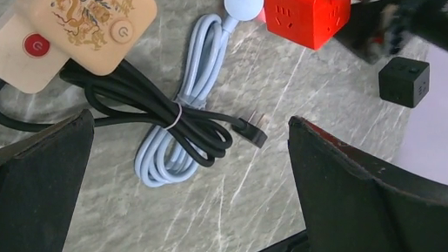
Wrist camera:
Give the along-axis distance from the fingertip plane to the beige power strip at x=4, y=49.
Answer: about 3 inches
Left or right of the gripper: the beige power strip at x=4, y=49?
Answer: left
